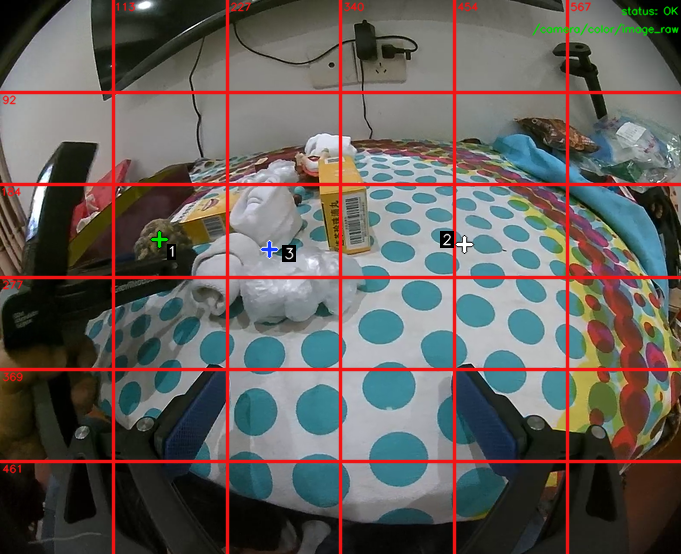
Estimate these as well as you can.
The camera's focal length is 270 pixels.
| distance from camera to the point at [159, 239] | 18 cm |
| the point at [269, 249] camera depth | 21 cm |
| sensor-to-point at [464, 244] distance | 19 cm |
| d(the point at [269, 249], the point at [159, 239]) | 10 cm |
